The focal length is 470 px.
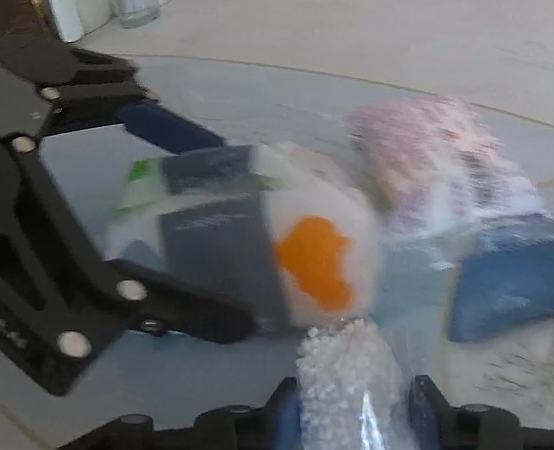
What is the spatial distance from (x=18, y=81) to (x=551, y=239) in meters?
0.240

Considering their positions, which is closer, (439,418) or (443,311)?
(439,418)

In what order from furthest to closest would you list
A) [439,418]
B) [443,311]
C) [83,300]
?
[443,311] > [83,300] > [439,418]

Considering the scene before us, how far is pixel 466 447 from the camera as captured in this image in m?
0.083

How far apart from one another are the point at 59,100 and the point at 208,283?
0.318ft

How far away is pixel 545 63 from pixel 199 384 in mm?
349

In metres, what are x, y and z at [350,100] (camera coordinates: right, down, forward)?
(0.047, -0.084, 0.313)

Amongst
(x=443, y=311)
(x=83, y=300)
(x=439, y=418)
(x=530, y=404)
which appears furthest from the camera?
(x=443, y=311)

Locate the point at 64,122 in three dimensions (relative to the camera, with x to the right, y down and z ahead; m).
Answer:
(-0.090, -0.044, 0.185)

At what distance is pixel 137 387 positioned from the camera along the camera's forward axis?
18.6cm

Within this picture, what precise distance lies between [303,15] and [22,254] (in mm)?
395

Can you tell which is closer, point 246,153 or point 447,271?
point 246,153

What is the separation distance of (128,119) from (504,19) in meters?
0.371

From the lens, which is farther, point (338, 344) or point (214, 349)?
point (214, 349)

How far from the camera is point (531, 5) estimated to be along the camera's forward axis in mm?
428

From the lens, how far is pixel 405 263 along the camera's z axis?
207 mm

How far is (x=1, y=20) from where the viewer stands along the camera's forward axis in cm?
41.3

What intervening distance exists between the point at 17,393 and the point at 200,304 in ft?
0.380

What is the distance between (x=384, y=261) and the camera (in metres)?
0.207

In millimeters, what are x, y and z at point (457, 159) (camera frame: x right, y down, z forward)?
(76, -29, 194)

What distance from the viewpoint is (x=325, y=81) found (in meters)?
0.336

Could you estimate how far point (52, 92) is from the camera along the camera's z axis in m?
0.177

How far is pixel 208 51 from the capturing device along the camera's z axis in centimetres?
40.7
